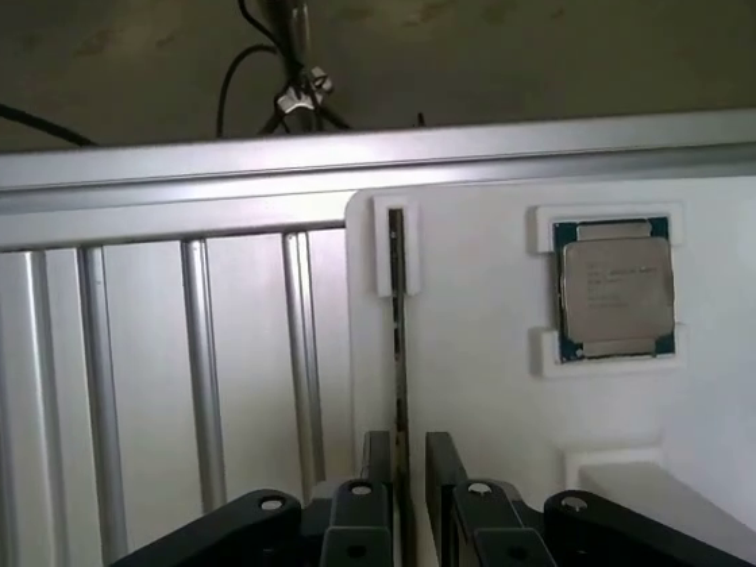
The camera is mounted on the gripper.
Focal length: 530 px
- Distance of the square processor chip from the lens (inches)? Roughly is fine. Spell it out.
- Eight inches
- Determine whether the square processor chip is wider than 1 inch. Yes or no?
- Yes
